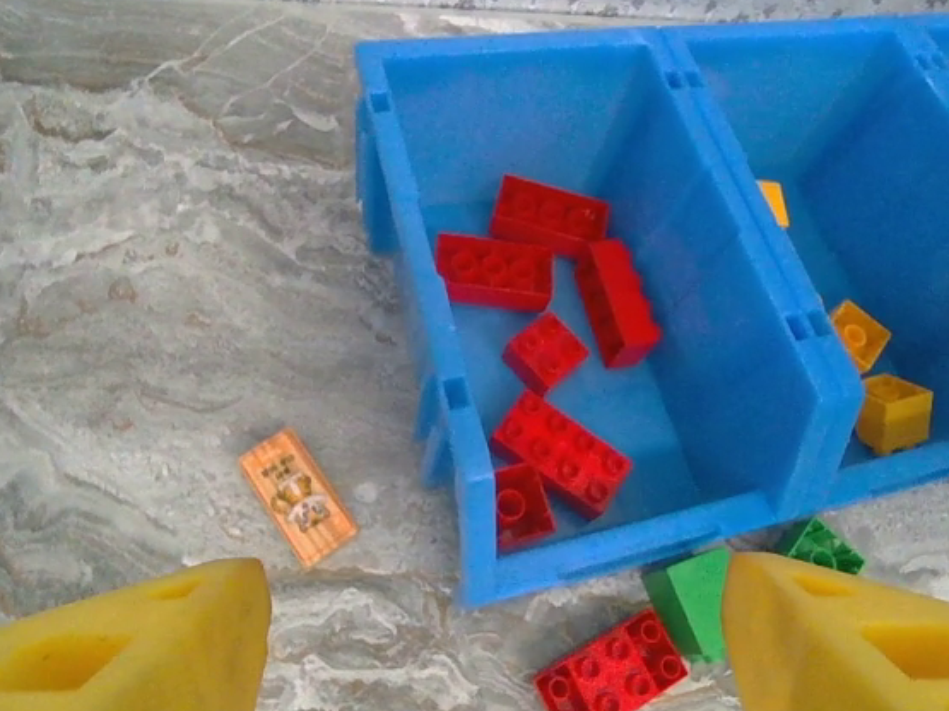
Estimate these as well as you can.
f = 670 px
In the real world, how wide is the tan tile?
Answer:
2.8cm
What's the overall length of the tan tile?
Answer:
6.0cm
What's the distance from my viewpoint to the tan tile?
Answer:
30.4cm
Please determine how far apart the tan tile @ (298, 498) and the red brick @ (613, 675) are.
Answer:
15.8cm
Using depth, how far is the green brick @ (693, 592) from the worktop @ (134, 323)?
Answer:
30.1cm
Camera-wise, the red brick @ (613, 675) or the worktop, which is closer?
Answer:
the red brick
